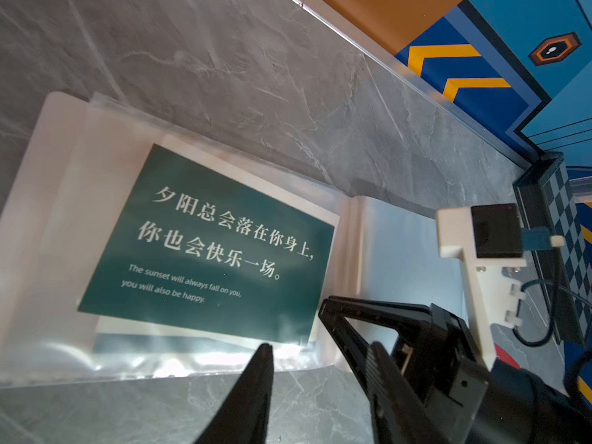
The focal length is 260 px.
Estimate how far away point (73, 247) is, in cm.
14.4
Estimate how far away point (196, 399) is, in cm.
17.2
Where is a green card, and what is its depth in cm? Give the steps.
Location: (215, 257)
Edge pixels: (115, 226), (314, 315)
Size in pixels = sqrt((314 - 115)^2 + (315 - 226)^2) = 218 px
Real size: about 14.0 cm
Distance from the camera = focal length * real size / size in pixels = 260 * 14.0 / 218 = 16.7 cm
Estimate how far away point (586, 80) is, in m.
0.343
